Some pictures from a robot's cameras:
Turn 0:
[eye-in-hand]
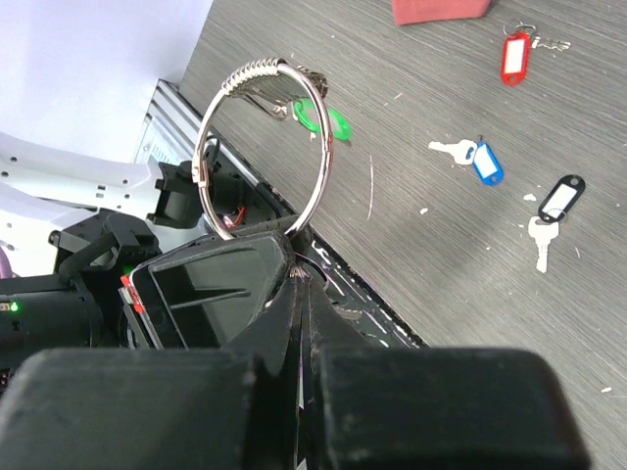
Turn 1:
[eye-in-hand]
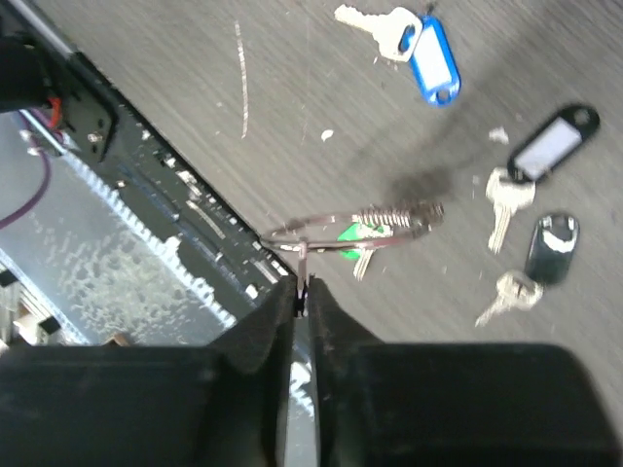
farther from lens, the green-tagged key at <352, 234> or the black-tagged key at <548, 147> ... The green-tagged key.
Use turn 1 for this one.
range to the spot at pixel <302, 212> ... 30 cm.
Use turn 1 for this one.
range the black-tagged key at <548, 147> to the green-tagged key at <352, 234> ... 14 cm.
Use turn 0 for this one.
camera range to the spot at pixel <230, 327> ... 19 cm.
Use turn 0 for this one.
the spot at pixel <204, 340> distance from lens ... 20 cm.
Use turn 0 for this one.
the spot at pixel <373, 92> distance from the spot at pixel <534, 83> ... 17 cm.
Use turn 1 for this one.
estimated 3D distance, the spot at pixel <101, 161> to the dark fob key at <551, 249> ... 40 cm.
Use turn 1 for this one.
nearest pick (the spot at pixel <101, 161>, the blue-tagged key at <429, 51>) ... The blue-tagged key at <429, 51>.
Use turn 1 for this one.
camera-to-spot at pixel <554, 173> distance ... 21 cm.
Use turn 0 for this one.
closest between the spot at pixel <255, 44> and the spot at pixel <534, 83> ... The spot at pixel <534, 83>.
